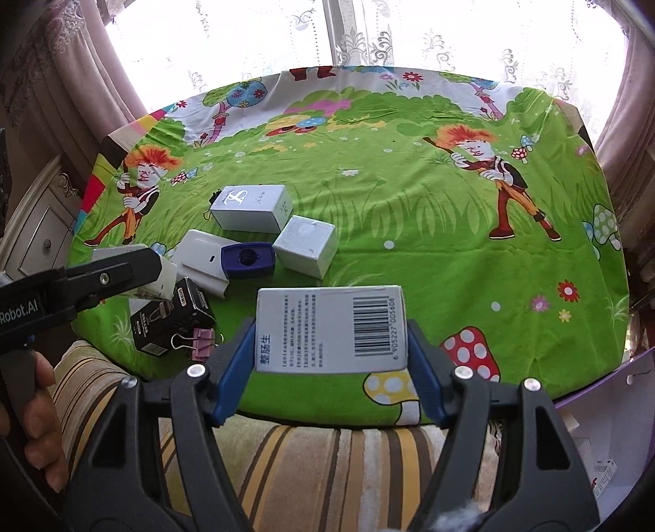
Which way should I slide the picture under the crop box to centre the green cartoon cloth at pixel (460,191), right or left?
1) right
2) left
2) left

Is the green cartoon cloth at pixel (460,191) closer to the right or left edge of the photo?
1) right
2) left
1) right

